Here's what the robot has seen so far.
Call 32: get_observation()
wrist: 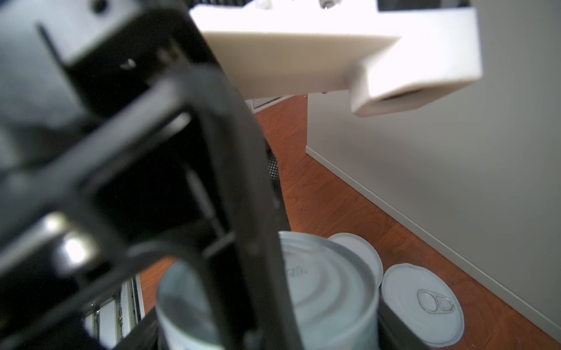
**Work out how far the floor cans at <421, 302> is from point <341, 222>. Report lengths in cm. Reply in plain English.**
From the floor cans at <421, 302> to point <341, 222> it is 15.5cm.

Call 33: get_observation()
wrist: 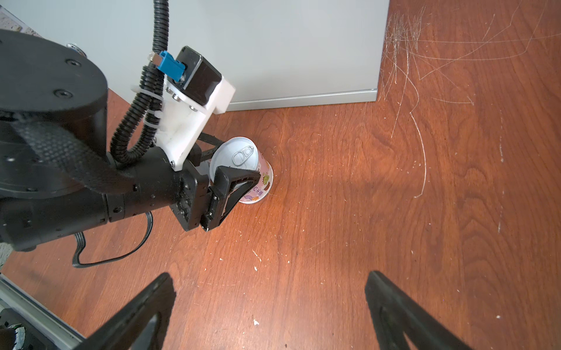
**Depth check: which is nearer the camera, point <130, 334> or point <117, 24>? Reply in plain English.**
Looking at point <130, 334> and point <117, 24>, what sits nearer the lens is point <130, 334>.

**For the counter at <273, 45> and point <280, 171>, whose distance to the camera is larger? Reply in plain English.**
Measured from the camera, the farther of the counter at <273, 45> and point <280, 171> is point <280, 171>.

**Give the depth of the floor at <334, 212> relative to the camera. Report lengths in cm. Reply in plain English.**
Relative to the camera, the floor at <334, 212> sits at a depth of 25.6cm.

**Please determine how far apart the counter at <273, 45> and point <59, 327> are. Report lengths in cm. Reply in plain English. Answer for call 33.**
A straight line from the counter at <273, 45> to point <59, 327> would be 56.5cm long.

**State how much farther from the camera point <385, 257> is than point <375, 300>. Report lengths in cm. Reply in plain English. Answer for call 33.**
The distance from the camera to point <385, 257> exceeds that to point <375, 300> by 13.1cm.

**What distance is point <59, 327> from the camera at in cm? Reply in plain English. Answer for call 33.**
Seen from the camera, point <59, 327> lies at a depth of 34.6cm.

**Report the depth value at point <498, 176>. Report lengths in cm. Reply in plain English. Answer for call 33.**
The distance between the lens and point <498, 176> is 21.0cm.

